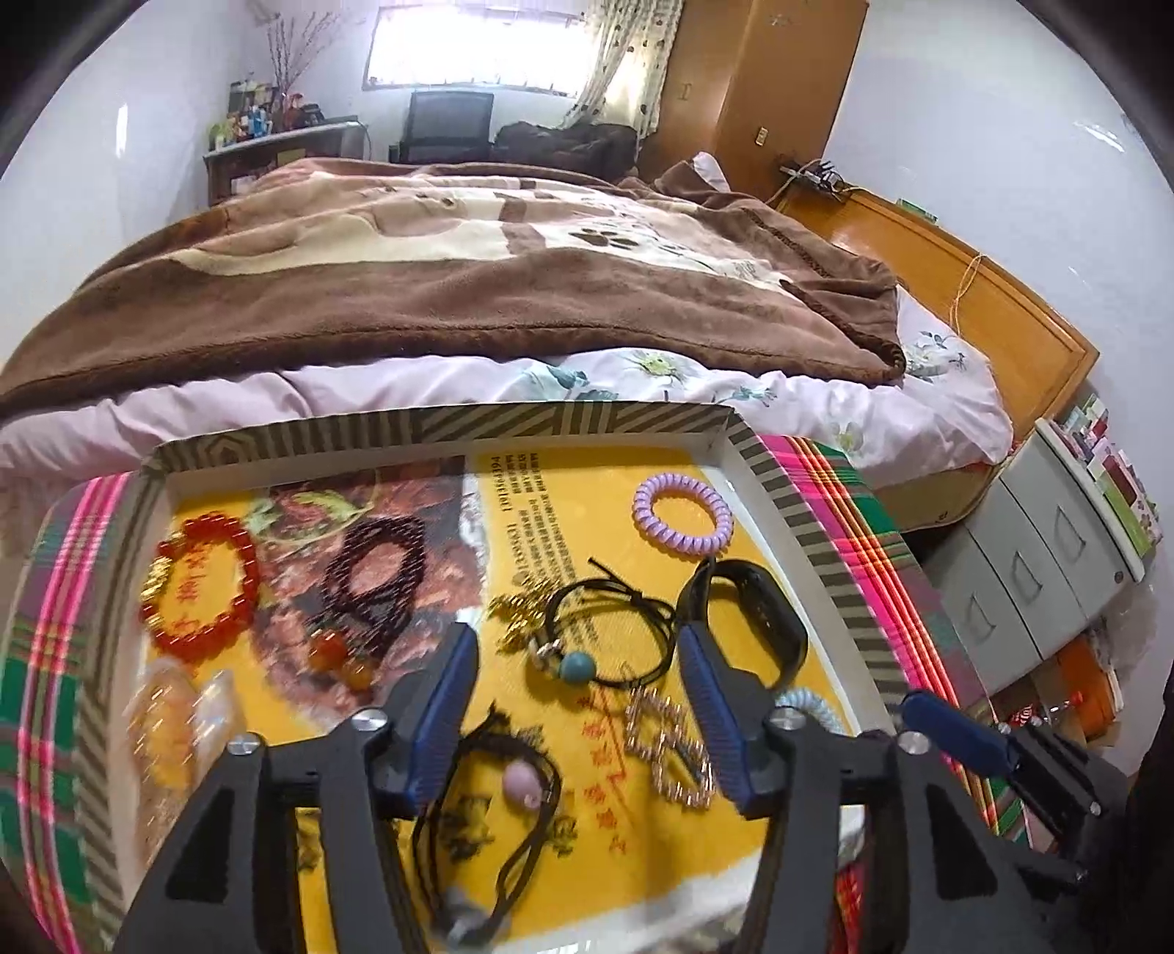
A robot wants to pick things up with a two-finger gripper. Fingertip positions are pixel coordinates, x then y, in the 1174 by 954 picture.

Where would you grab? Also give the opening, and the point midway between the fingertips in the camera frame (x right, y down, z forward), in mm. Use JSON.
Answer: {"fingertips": [[472, 801], [575, 748]], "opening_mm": 40, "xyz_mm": [-19, 87, 131]}

